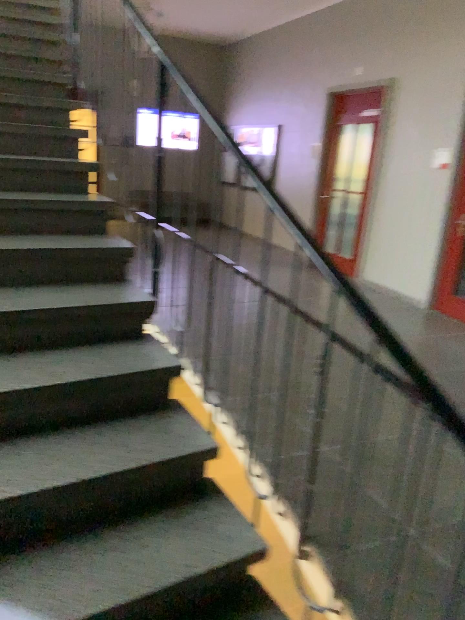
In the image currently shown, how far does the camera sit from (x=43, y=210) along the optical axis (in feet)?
7.66

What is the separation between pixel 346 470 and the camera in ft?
8.52

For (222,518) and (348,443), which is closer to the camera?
(222,518)

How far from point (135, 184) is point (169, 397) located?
103cm

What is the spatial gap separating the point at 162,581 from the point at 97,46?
111 inches

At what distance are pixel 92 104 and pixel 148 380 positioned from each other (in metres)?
1.93

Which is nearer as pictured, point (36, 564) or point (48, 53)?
point (36, 564)

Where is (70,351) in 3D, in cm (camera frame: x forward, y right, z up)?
(189, -60, -18)

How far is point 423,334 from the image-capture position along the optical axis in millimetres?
4520

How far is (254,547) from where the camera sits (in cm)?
144

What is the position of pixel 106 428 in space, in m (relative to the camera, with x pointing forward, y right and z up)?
(1.70, -0.41, -0.42)

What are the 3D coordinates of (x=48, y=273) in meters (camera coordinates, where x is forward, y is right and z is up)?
(2.10, -0.75, 0.12)

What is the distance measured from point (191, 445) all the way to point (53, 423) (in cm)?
46

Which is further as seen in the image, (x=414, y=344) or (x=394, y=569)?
(x=414, y=344)

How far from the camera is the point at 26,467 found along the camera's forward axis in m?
1.44

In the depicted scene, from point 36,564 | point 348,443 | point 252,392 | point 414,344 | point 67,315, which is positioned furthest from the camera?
point 414,344

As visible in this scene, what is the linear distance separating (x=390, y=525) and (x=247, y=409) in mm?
1171

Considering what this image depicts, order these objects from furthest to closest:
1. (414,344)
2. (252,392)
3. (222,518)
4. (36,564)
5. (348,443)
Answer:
1. (414,344)
2. (252,392)
3. (348,443)
4. (222,518)
5. (36,564)

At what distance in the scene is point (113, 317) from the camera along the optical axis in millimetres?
1990

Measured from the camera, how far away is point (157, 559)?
1.36 metres

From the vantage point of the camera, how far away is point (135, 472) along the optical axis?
4.96 feet

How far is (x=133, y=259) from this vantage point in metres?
2.33

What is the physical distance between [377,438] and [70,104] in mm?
2619
